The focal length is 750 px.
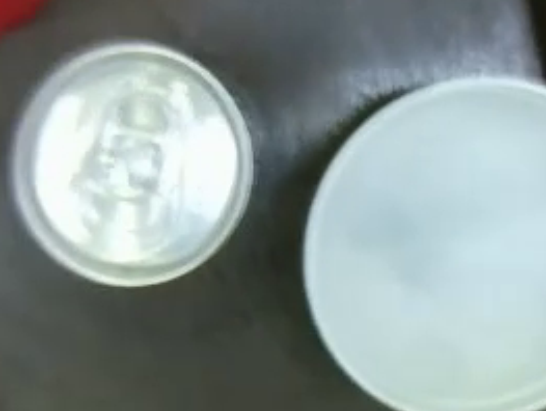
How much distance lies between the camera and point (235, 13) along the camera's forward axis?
26.5 centimetres

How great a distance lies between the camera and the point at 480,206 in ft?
0.891

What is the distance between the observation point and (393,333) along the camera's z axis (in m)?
0.278

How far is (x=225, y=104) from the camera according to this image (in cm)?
27.0

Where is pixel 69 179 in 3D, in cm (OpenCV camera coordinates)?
(-7.6, -1.1, 27.4)

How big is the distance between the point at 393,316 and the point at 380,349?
0.53 inches

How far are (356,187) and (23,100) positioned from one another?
0.127 meters

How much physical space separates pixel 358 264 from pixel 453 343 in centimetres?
4.8

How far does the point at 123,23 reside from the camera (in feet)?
0.871

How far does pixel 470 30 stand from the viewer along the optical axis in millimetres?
269

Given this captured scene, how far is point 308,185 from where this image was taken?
0.913 feet

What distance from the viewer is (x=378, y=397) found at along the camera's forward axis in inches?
10.78

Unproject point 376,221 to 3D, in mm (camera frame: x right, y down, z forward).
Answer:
(38, 5, 274)

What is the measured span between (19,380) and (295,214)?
12.9 centimetres

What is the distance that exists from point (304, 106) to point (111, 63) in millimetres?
72

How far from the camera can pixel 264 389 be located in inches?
11.41

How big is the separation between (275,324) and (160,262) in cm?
5.0

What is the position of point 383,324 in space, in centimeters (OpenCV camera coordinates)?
(4.1, 4.5, 27.8)
